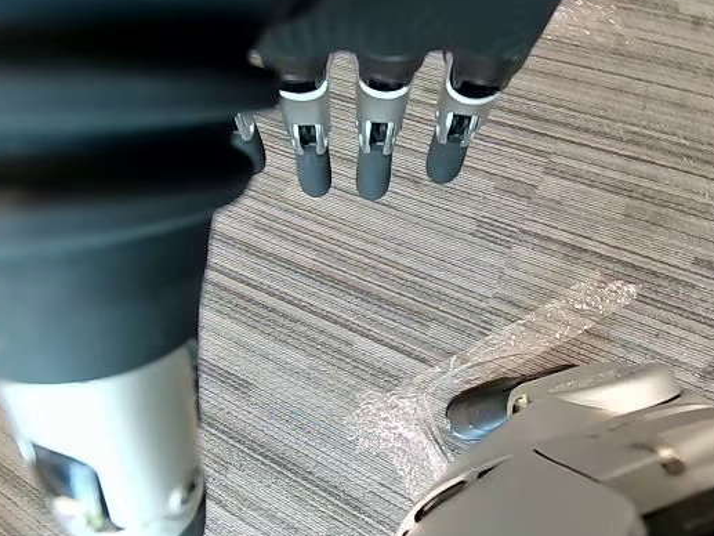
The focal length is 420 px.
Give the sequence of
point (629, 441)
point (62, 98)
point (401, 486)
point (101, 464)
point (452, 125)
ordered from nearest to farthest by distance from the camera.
point (62, 98) < point (101, 464) < point (452, 125) < point (629, 441) < point (401, 486)

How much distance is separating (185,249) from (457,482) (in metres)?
0.207

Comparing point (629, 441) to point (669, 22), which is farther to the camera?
point (669, 22)

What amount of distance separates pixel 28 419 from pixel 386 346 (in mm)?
548

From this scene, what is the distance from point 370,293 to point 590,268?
29.4 cm

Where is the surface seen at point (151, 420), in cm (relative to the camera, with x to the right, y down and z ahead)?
(-3.5, 2.6, 6.9)

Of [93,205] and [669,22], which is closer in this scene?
[93,205]

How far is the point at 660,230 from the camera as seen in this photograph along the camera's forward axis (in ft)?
1.792

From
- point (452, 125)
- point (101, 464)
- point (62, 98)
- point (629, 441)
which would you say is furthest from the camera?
point (629, 441)

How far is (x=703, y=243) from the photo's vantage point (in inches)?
20.98

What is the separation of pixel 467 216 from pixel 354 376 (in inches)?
11.08

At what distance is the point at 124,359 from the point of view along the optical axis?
0.063 m

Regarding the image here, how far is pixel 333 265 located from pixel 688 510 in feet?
1.756

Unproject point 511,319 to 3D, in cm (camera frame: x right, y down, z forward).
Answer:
(20.8, 7.0, 56.2)

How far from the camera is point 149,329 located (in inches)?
2.51

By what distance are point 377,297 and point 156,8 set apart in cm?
57.2

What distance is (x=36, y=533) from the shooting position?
671mm

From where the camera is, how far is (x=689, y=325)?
20.39 inches

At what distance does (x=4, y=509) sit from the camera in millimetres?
696

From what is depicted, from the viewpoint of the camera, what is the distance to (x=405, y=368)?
58.2 centimetres

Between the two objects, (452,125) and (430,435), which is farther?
(430,435)

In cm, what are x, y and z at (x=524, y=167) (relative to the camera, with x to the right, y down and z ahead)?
(23.3, -13.9, 59.8)

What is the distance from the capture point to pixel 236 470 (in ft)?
2.059
